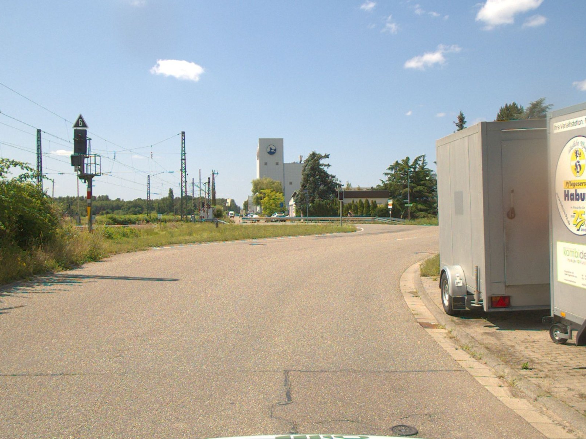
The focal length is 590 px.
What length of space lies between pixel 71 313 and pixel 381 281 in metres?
6.74

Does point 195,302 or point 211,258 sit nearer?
point 195,302

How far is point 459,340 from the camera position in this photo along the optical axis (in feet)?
23.5

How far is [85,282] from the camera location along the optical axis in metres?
12.1

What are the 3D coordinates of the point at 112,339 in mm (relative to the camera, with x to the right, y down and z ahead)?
(-2148, 1364, 7034)

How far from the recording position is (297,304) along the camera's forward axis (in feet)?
31.7

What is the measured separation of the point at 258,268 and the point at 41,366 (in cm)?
948

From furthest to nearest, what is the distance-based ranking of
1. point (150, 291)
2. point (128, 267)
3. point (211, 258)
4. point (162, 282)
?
point (211, 258) → point (128, 267) → point (162, 282) → point (150, 291)

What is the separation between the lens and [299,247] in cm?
2323

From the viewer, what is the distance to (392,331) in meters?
7.69

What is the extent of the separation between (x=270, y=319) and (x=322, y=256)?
10.9 metres

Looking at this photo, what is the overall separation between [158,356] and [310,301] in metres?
4.22

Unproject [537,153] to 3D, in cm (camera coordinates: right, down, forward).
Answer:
(290, -75, 702)

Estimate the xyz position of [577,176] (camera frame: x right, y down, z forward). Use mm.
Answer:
(2590, -374, 5391)

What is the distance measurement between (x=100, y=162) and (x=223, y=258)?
56.2ft

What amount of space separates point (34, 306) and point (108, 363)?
13.3 ft

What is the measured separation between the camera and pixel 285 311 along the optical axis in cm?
906

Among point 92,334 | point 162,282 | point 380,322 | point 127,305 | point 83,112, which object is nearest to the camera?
point 92,334

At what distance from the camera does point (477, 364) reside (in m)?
6.07

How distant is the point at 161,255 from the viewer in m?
19.0

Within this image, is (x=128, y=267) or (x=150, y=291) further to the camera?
(x=128, y=267)

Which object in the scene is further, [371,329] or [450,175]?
[450,175]

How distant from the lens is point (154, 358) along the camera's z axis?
20.1 feet
